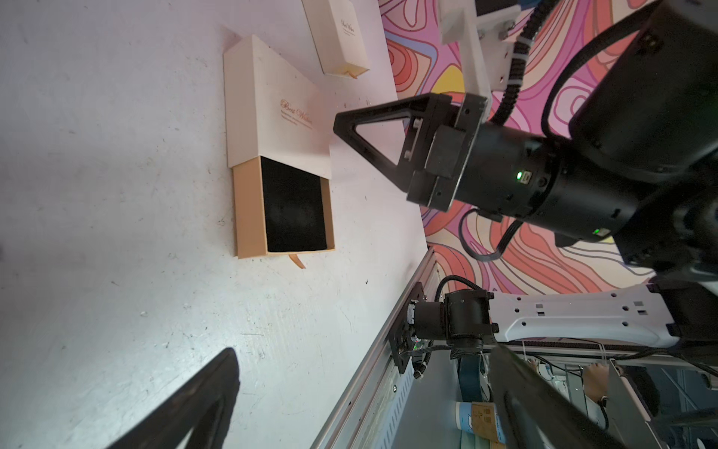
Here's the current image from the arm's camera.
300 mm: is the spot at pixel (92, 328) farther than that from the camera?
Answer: nope
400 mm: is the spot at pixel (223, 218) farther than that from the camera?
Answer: nope
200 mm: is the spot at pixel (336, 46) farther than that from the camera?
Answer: yep
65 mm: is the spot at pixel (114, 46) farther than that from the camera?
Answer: yep
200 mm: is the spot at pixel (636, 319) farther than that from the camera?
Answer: yep
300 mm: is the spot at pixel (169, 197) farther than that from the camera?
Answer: nope
